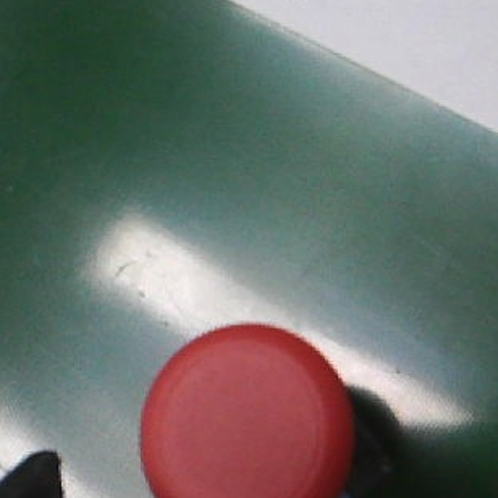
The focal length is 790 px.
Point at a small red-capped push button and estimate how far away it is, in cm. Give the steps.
Pixel: (246, 419)
Opposite edges: (143, 438), (353, 438)
Size in pixels = 353 − 143 = 210 px
Real size ≈ 3.5 cm
Distance = focal length × real size ÷ size in pixels = 790 × 3.5 ÷ 210 = 13.2 cm
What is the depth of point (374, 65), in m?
0.300
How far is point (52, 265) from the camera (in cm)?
23.2
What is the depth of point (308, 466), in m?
0.126
